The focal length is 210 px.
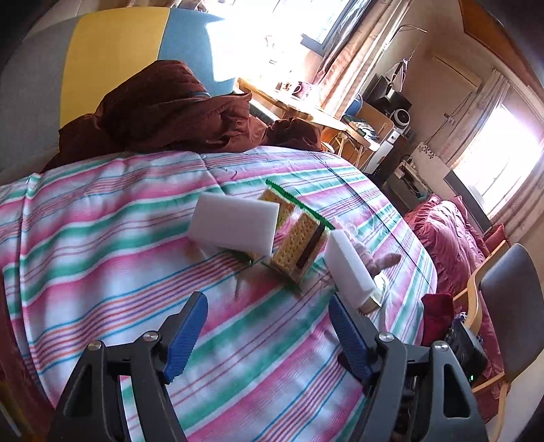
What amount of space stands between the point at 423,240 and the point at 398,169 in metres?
1.872

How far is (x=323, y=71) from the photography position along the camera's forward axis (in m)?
1.150

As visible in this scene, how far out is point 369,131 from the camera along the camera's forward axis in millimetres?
1518

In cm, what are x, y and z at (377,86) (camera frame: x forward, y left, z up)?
(163.6, -123.4, 169.9)

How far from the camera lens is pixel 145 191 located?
240mm

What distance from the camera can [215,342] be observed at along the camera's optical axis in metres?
0.177

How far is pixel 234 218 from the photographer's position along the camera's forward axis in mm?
231

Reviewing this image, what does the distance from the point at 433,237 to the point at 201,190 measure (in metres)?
1.000

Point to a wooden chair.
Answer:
(503, 299)

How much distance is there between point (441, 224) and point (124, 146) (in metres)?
1.283

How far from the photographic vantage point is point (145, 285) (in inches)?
7.12

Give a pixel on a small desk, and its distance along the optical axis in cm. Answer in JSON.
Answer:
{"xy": [326, 119], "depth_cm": 98.7}

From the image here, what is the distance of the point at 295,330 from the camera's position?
21.6cm

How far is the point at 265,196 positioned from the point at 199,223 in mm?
92

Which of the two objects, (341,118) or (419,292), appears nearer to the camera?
(419,292)

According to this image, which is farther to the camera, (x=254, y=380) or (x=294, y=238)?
(x=294, y=238)

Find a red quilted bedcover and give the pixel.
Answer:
(452, 245)

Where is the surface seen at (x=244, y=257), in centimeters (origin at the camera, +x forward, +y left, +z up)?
(25.3, 2.8, -2.3)

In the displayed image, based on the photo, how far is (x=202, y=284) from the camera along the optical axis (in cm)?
21.3

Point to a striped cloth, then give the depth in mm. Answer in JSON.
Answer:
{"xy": [101, 238], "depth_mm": 180}

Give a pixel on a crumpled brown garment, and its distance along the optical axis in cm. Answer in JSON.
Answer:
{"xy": [176, 108], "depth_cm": 25.2}

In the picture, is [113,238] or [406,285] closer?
[113,238]
